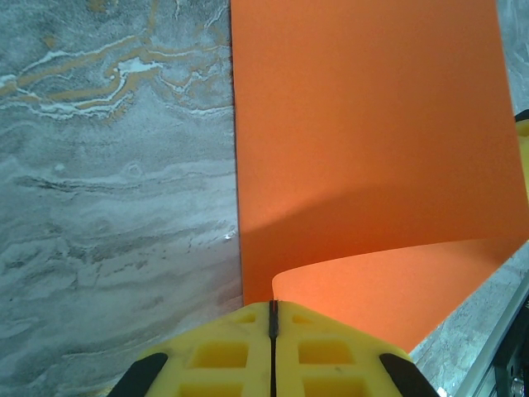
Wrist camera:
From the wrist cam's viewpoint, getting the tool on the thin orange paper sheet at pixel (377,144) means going up.
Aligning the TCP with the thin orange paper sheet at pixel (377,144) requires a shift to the right.
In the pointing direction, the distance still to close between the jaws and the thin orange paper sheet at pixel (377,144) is 4.5 cm.
